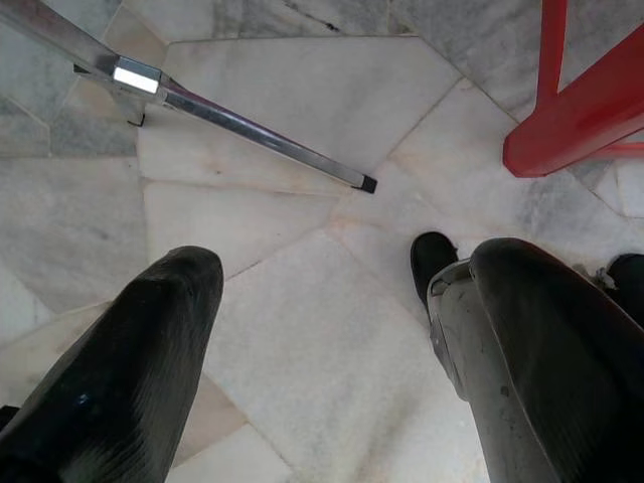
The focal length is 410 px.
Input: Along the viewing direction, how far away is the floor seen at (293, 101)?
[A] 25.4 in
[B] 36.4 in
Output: A
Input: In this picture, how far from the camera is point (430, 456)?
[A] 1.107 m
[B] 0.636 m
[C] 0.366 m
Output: B
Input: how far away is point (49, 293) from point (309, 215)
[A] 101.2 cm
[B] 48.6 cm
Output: B
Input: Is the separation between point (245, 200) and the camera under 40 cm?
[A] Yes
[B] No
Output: B
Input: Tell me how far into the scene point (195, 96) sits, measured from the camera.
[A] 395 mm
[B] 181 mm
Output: A
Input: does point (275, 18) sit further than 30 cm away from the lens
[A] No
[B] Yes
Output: B
